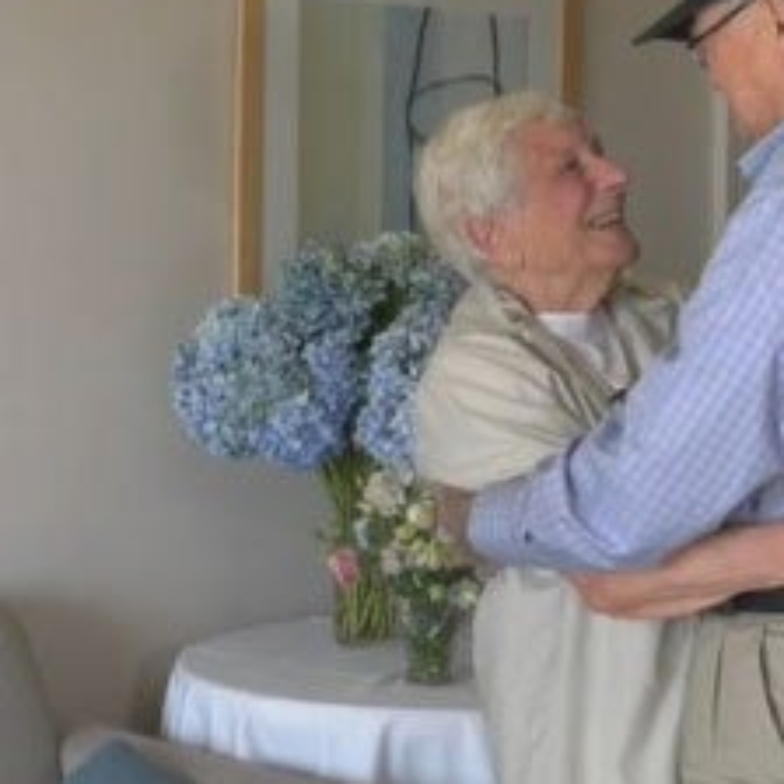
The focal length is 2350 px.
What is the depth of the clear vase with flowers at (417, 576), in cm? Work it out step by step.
Edges: (375, 469), (456, 678)
Real size ≈ 31.9 cm
Apparent size = √((456 − 375)² + (678 − 469)²) = 224 px
Depth = focal length × real size / apparent size = 2350 × 31.9 / 224 = 334.7 cm
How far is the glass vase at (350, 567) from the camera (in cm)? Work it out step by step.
Edges: (342, 450), (368, 645)
Real size ≈ 30.1 cm
Apparent size = √((368 − 342)² + (645 − 450)²) = 197 px
Depth = focal length × real size / apparent size = 2350 × 30.1 / 197 = 359.1 cm
